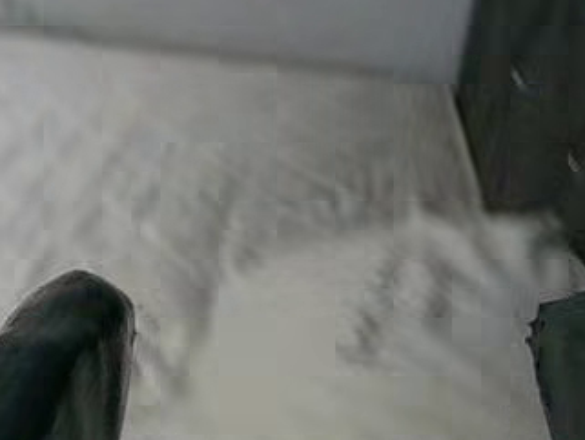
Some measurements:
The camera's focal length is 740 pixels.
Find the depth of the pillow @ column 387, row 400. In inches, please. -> ~16.3 in
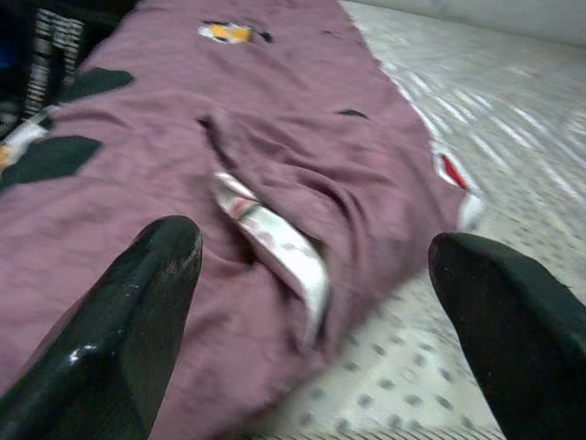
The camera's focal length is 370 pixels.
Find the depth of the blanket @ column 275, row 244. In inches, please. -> ~7.0 in
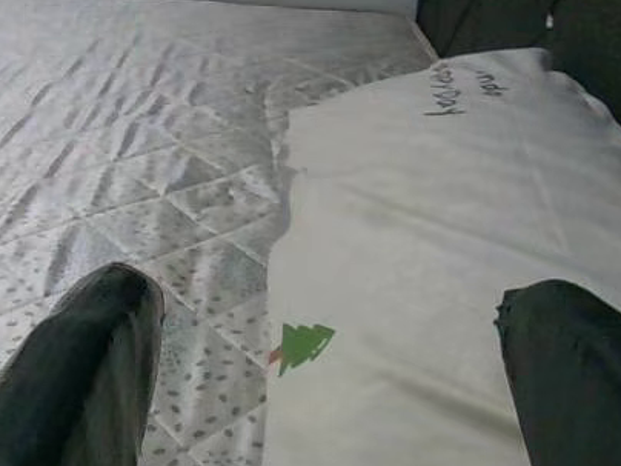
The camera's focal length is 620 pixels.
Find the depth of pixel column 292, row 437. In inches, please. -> ~13.8 in
